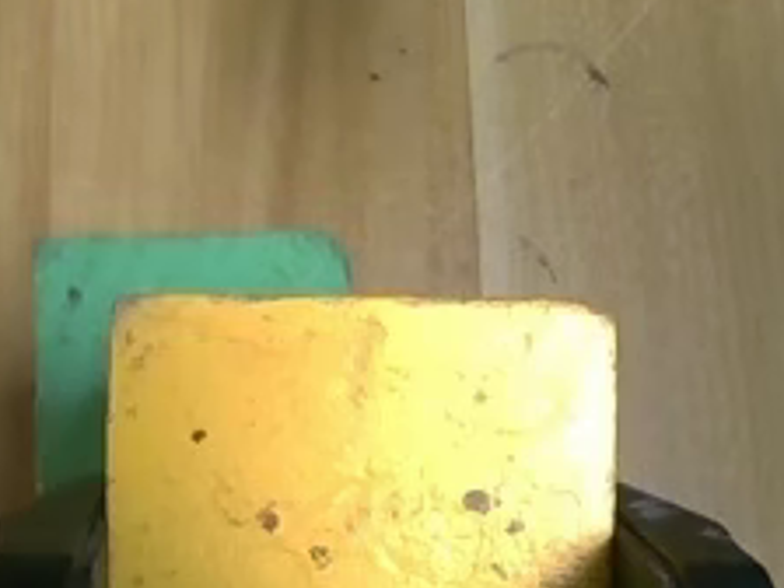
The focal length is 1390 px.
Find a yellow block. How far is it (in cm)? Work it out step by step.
Position in the image: (362, 488)
Edge pixels: (110, 539), (607, 539)
Size in pixels = 607 - 110 = 497 px
Physical size ≈ 3.9 cm
Depth = focal length × physical size / size in pixels = 1390 × 3.9 / 497 = 10.9 cm
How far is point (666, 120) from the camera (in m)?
0.261
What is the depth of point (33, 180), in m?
0.252
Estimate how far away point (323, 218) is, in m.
0.254
